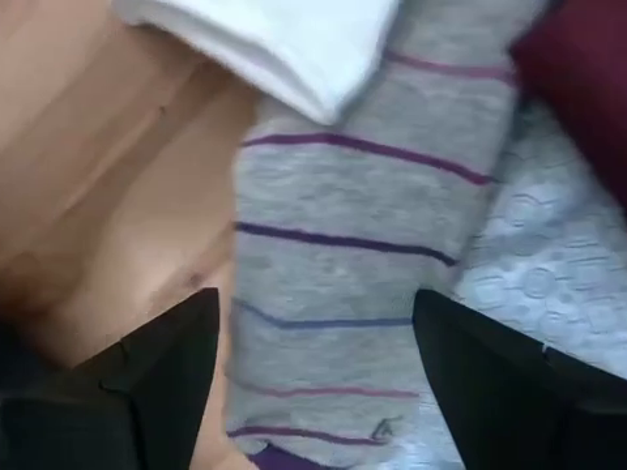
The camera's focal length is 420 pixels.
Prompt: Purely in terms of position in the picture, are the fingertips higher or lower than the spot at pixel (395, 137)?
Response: lower

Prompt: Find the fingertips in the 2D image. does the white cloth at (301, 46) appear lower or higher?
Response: higher

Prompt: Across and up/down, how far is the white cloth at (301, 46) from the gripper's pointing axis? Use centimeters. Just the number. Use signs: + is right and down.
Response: [-0.5, -6.4]

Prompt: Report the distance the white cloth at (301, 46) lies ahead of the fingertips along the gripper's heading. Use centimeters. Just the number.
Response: 0.7

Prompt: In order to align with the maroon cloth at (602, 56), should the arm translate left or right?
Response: right

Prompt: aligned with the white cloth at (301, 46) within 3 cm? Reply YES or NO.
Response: NO

